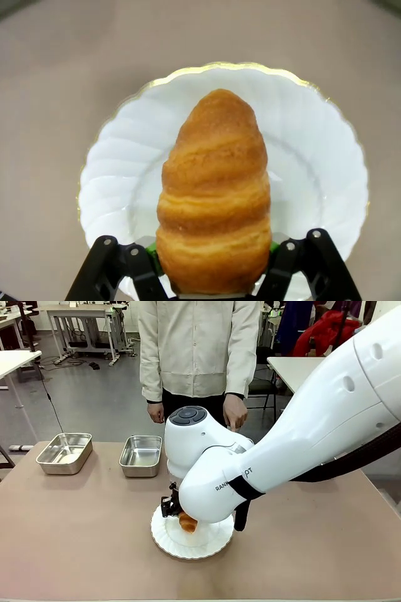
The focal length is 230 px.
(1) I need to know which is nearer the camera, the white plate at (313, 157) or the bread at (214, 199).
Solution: The bread
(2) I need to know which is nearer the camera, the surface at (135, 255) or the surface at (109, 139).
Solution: The surface at (135, 255)
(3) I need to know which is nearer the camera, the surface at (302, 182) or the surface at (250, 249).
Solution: The surface at (250, 249)
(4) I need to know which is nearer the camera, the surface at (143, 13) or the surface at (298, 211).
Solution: The surface at (143, 13)
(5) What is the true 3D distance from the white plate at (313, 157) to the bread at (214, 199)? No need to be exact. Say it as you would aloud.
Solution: Eight centimetres
